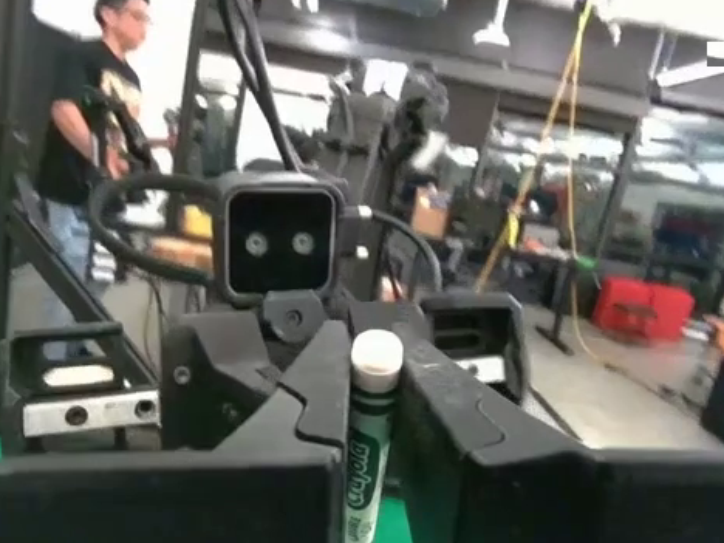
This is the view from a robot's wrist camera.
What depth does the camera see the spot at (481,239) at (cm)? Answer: 417.4 cm.
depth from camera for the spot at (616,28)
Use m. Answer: 3.997 m.
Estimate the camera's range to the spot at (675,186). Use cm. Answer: 430.1 cm.
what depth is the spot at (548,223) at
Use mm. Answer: 4242 mm.
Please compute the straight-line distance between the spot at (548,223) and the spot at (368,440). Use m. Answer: 4.444 m.
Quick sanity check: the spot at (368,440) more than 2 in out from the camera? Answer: Yes.
